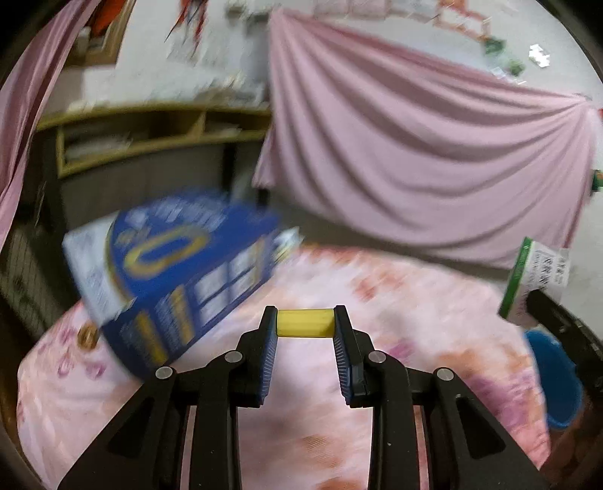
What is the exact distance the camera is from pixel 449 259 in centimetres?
107.2

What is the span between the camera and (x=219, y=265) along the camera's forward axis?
0.516 feet

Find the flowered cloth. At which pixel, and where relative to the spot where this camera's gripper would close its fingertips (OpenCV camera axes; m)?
[415,302], offset (0.152, 0.030, 0.151)

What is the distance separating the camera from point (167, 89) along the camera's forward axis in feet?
2.405

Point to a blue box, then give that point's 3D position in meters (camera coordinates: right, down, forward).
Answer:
[177,279], at (-0.075, 0.015, 0.124)

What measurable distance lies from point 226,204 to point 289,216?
3.745 ft

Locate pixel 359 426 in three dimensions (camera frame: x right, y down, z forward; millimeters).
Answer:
(39, 119, 124)

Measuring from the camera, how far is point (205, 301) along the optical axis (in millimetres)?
155

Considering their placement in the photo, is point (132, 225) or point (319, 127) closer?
point (132, 225)

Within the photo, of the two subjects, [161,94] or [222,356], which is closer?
[222,356]

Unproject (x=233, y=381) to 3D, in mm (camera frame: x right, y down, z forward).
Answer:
(-23, 42, 67)

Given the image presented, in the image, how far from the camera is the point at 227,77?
0.925 meters

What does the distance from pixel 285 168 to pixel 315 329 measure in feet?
3.608

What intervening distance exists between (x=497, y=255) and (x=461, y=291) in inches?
36.15

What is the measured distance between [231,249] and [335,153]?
3.182 feet

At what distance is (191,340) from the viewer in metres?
0.153

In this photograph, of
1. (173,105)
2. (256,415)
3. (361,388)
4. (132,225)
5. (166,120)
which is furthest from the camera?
(166,120)

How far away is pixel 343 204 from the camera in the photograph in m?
1.074

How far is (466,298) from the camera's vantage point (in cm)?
29.7

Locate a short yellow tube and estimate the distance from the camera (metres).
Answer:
[304, 322], 0.108 metres
